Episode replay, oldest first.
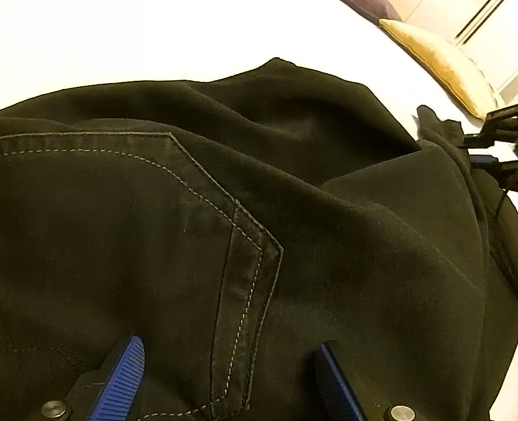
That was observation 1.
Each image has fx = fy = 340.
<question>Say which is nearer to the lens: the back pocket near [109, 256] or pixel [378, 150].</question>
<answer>the back pocket near [109, 256]</answer>
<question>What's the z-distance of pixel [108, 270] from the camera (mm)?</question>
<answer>110 millimeters</answer>
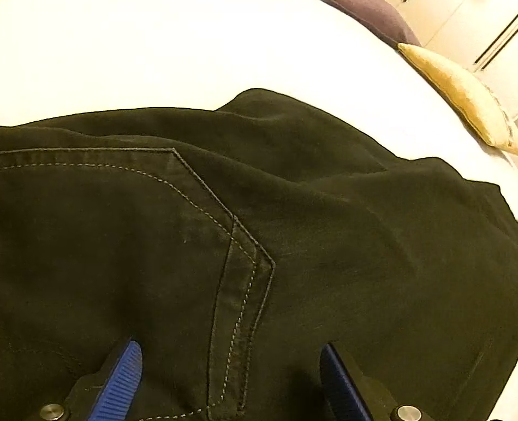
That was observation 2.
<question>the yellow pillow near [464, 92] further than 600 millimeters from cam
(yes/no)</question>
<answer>yes</answer>
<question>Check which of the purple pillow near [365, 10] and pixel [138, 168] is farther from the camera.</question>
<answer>the purple pillow near [365, 10]</answer>
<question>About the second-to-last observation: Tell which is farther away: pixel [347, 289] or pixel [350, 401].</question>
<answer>pixel [347, 289]</answer>
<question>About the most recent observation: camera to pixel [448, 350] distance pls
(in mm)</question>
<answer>162 millimeters</answer>
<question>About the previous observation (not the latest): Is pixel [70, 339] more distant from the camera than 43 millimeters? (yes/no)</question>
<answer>yes</answer>
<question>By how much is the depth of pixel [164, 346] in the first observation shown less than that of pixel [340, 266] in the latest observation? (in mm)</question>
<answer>51 millimeters</answer>
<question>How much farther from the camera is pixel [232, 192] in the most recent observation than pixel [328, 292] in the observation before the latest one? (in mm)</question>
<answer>20 millimeters</answer>
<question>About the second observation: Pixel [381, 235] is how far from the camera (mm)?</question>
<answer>179 millimeters</answer>
